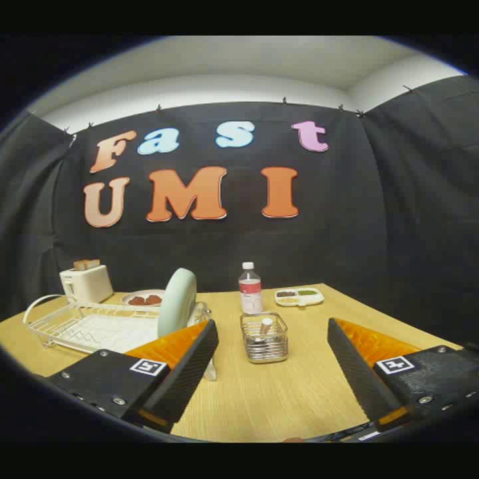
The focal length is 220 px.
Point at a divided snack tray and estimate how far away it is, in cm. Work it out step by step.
Pixel: (299, 297)
Edges: (274, 297), (324, 297)
Apparent size = 324 − 274 = 50 px
Real size ≈ 16.4 cm
Distance = focal length × real size / apparent size = 220 × 16.4 / 50 = 72.2 cm
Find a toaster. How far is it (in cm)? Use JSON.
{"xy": [86, 282], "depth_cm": 52.4}
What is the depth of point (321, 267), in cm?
90.1
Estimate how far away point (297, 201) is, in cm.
87.4
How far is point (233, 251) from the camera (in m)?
0.849
